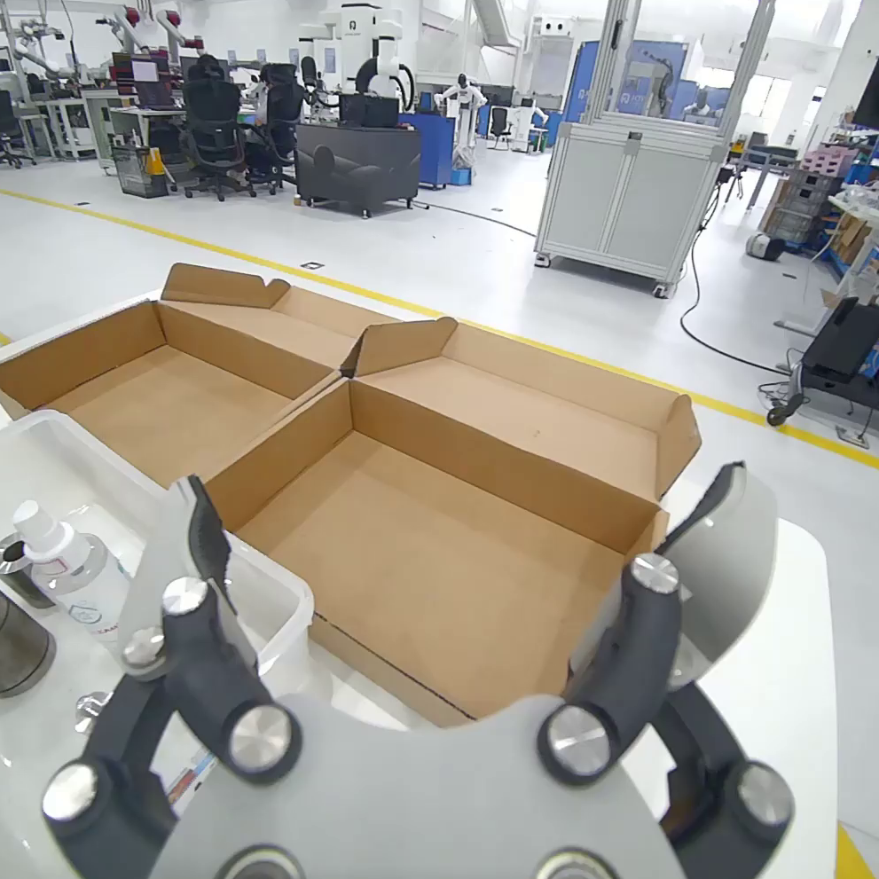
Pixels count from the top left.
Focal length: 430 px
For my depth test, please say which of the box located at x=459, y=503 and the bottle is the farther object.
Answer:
the box
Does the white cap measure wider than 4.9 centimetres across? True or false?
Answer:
false
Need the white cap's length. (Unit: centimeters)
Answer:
4.2 centimetres
